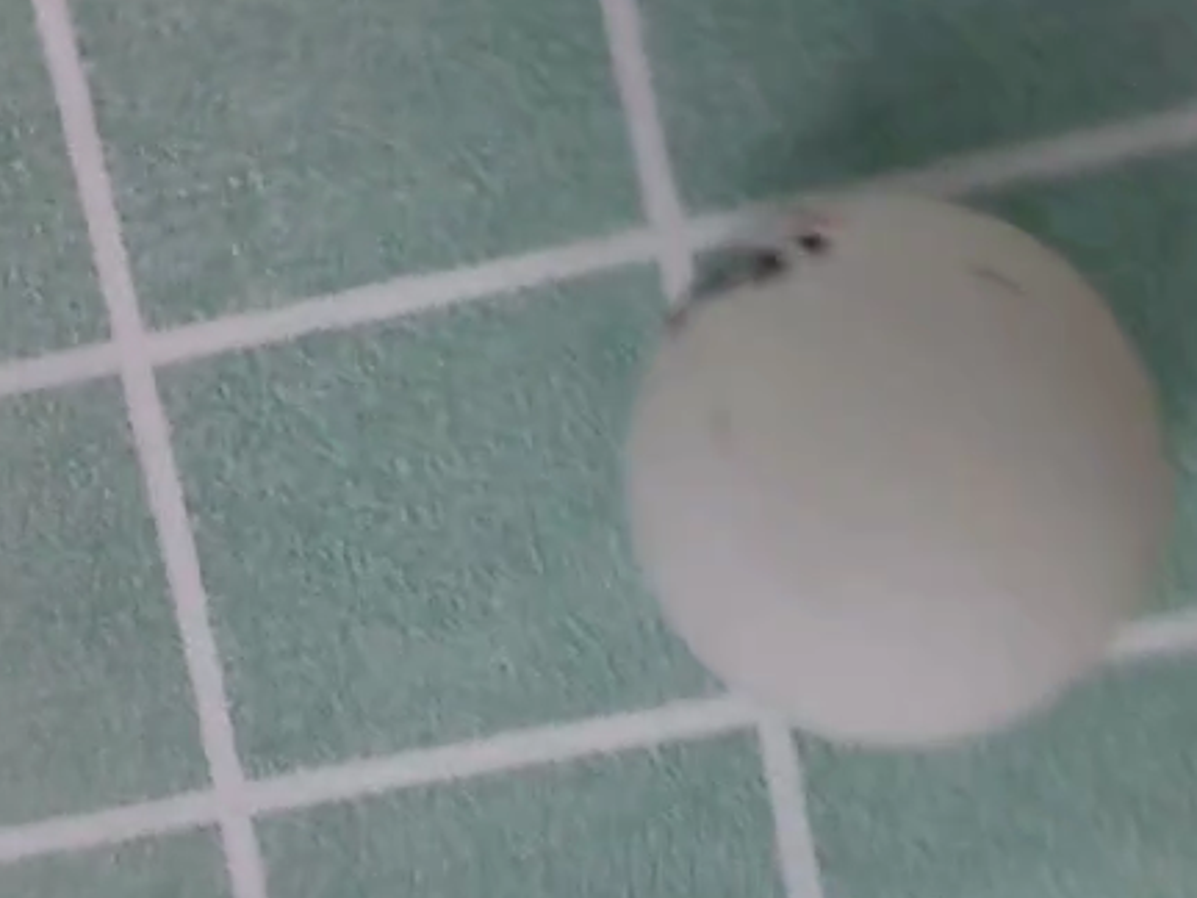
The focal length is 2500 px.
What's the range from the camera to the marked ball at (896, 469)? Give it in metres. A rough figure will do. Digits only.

0.18

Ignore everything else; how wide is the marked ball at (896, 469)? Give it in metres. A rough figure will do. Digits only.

0.04

